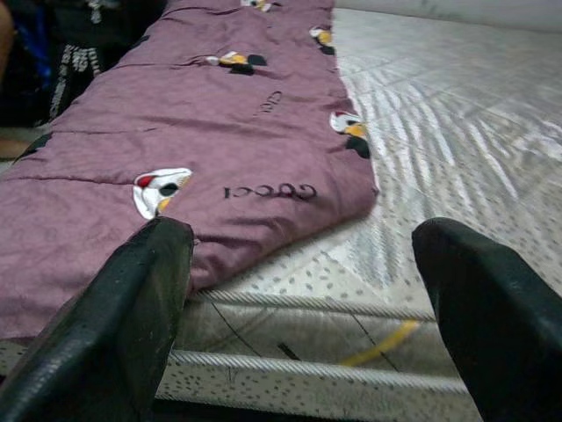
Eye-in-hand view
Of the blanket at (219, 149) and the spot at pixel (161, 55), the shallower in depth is the blanket at (219, 149).
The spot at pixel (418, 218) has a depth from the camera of 0.482 m.
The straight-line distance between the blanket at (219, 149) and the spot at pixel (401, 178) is 0.281 m.
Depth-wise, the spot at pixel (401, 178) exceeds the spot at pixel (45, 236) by 0.181 m.
